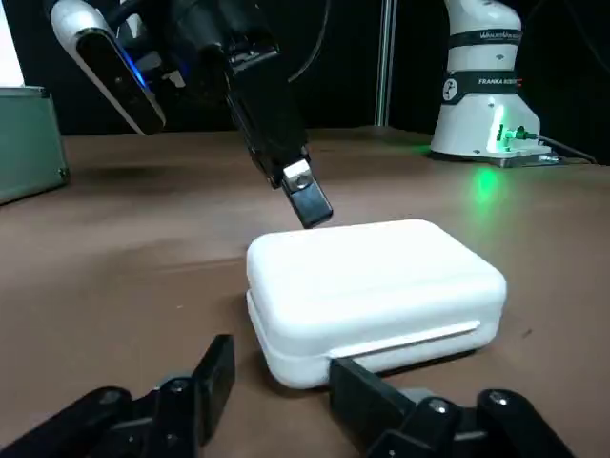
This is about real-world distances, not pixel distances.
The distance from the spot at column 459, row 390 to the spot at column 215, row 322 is 121 mm.
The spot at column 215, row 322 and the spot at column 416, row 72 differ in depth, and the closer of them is the spot at column 215, row 322.
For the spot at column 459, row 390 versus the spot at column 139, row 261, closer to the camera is the spot at column 459, row 390.
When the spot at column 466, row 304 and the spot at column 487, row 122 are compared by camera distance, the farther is the spot at column 487, row 122.
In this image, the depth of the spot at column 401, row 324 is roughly 144 mm.
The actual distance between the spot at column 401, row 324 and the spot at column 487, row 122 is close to 587 mm.
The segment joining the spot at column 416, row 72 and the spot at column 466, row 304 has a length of 1136 mm.
